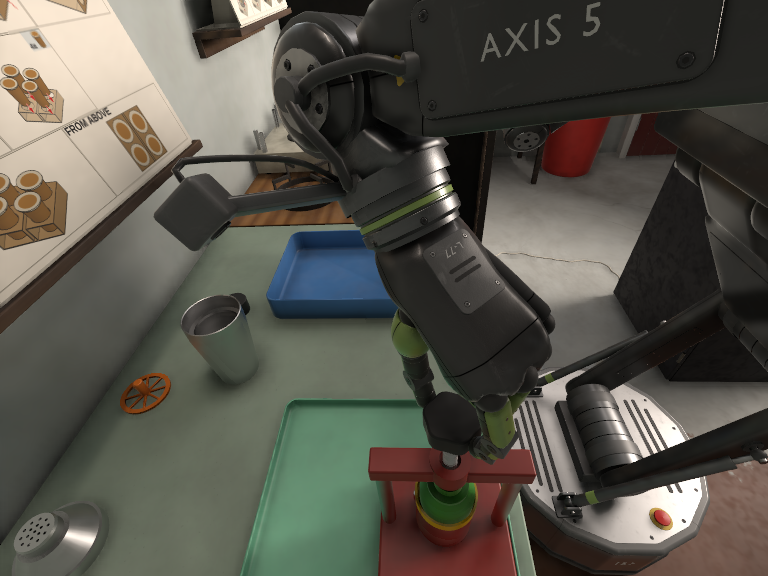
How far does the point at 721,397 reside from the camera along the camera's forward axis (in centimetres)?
135.6

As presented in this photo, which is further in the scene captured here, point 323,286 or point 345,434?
point 323,286

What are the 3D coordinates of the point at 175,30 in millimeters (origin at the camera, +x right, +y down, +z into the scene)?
(-429, -530, 766)

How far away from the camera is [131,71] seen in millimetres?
530

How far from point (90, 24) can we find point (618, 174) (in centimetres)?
306.1

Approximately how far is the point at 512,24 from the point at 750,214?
0.567m

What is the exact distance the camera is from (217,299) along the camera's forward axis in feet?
1.788

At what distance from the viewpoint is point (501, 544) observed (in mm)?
380

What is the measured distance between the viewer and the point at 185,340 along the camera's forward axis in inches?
25.54

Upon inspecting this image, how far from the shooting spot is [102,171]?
458 mm

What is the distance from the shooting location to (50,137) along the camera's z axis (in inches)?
15.91

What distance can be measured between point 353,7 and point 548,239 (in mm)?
1522

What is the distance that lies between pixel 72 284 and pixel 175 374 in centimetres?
19.2

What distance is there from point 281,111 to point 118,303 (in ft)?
1.880

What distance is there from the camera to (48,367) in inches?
19.34

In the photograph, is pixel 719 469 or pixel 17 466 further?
pixel 719 469

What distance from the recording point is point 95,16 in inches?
19.16

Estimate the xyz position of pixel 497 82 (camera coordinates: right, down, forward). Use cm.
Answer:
(4.1, -7.5, 13.5)

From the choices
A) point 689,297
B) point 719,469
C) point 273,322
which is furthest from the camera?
point 689,297

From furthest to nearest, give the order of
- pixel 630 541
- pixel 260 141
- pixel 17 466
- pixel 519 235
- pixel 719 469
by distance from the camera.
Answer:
pixel 519 235
pixel 260 141
pixel 630 541
pixel 719 469
pixel 17 466

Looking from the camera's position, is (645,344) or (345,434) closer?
(345,434)

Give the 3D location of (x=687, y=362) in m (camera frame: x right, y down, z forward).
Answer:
(1.090, 0.268, 1.337)

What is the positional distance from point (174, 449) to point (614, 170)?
317.1cm
